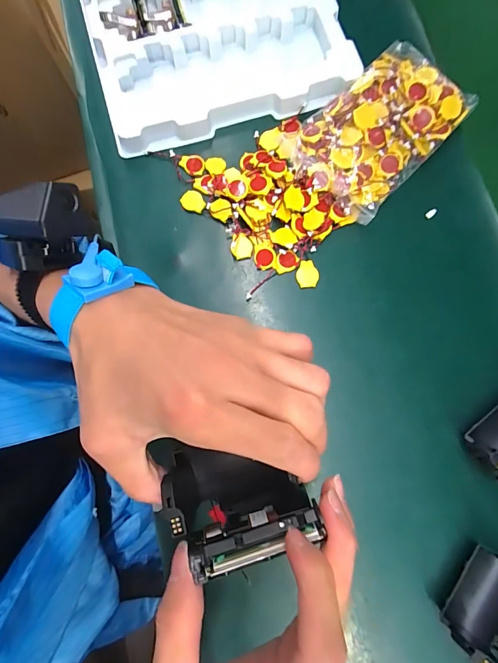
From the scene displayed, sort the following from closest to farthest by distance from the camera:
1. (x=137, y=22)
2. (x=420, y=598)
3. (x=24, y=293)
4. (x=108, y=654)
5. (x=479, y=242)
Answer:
(x=24, y=293) < (x=420, y=598) < (x=479, y=242) < (x=137, y=22) < (x=108, y=654)

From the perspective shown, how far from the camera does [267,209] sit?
1.090ft

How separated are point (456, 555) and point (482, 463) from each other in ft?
0.246

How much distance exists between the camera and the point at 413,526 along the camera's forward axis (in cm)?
29.9

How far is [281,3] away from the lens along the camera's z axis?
1.186 ft

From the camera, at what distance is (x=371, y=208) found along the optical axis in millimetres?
323

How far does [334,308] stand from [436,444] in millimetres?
143

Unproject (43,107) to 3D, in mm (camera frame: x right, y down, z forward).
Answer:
(-254, -277, 450)

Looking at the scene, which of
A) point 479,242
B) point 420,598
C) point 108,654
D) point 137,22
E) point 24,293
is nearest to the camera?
point 24,293

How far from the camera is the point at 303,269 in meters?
0.329

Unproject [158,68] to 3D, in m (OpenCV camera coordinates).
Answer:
(-0.094, -0.273, 0.377)

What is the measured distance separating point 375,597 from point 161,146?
44.5cm

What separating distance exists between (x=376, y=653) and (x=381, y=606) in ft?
0.105

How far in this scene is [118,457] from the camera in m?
0.178

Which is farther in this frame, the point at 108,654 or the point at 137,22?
the point at 108,654

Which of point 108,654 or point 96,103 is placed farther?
point 108,654

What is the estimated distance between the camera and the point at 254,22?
1.173 feet

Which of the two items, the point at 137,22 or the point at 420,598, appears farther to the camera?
the point at 137,22

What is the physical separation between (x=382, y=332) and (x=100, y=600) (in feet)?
1.052

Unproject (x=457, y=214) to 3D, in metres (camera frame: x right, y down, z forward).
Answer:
(0.195, -0.110, 0.341)

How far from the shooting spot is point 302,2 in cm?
35.2

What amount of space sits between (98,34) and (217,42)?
123 millimetres

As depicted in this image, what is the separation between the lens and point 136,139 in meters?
0.346
